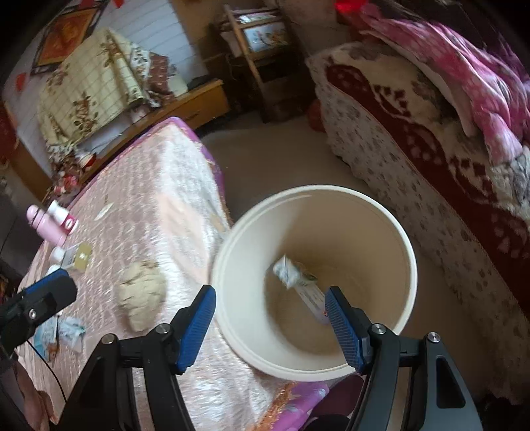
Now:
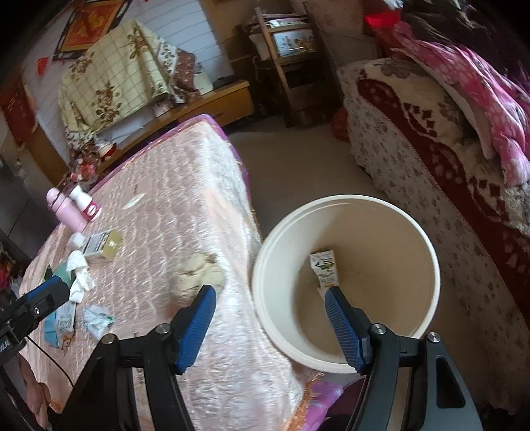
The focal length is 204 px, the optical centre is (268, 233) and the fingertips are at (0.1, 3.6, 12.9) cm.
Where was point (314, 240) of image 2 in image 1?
[281, 235]
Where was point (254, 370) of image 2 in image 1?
[199, 379]
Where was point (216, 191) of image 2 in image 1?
[173, 195]
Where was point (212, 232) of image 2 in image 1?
[162, 239]
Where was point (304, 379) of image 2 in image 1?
[274, 385]
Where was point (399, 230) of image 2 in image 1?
[371, 220]
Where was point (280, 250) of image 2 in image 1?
[242, 249]
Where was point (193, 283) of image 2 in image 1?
[131, 293]
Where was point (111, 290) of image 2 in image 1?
[83, 301]
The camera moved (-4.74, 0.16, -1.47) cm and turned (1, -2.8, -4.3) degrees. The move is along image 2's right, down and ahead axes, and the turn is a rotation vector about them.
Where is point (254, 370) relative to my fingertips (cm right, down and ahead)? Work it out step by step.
Match in image 1: (199, 379)
Lens distortion: too large to triangulate
Depth by eye ≈ 14.3 cm
Right of the camera ≈ -1.2 cm
Down from the camera ≈ 11.4 cm
Offset = (right, down, depth) - fingertips = (-1.2, 11.4, 14.3) - (0.1, 3.6, 12.9) = (-1.3, 7.8, 1.4) cm
Between the fingers? no
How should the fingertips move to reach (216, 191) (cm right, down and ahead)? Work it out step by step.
Match in image 1: (173, 195)
Lens distortion: too large to triangulate
Depth by eye ≈ 31.7 cm
Right of the camera ≈ -8.3 cm
Down from the camera ≈ -6.8 cm
Offset = (right, down, depth) - fingertips = (-8.3, -6.8, 31.7) - (0.1, 3.6, 12.9) = (-8.4, -10.4, 18.8) cm
Between the fingers? no
